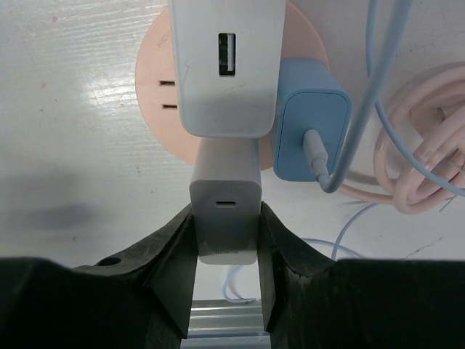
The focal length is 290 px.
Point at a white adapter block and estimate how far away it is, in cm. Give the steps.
Location: (227, 40)
Opposite edges: (176, 69), (278, 69)
Apparent size = 278 - 176 = 102 px
Physical size ≈ 3.4 cm
Depth = focal length × physical size / apparent size = 290 × 3.4 / 102 = 9.7 cm
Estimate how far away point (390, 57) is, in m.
0.154
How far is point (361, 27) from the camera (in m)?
0.148
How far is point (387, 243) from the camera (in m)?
0.253
